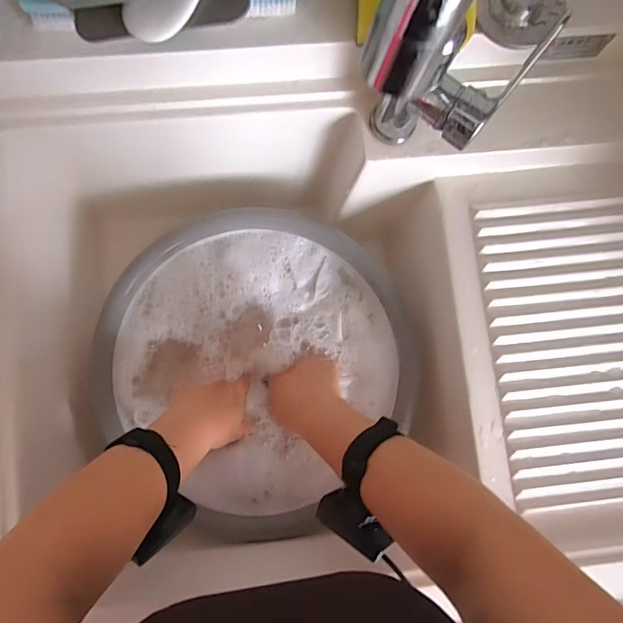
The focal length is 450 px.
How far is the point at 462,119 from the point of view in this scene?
15.55 inches

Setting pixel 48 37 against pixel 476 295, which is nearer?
pixel 48 37

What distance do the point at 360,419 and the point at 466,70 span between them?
14.03 inches

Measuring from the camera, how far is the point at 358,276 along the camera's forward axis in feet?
1.84

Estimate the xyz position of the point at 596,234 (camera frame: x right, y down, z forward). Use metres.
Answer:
(0.318, -0.083, 0.527)

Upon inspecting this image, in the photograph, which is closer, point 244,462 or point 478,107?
point 478,107

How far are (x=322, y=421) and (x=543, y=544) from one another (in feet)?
0.76

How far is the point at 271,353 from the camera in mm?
535

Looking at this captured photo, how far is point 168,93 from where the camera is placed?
486mm

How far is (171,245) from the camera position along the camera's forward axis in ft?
1.79

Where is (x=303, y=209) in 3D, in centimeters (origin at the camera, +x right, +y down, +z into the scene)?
(-1.2, -14.1, 64.6)

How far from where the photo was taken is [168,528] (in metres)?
0.39

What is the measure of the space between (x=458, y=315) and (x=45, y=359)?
0.45 metres

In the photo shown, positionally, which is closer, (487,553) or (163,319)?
(487,553)

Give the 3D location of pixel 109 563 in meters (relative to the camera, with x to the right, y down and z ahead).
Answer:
(-0.142, 0.177, 0.294)

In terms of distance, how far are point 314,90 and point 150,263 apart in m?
0.27

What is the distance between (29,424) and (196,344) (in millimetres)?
193

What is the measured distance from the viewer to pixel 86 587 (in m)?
0.27

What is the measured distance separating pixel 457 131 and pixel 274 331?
0.926 feet

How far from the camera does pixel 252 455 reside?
0.52 m

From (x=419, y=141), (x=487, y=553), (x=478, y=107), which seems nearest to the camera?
(x=487, y=553)

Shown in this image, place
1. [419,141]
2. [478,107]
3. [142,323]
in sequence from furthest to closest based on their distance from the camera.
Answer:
[142,323], [419,141], [478,107]

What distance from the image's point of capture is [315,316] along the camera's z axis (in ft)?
1.82
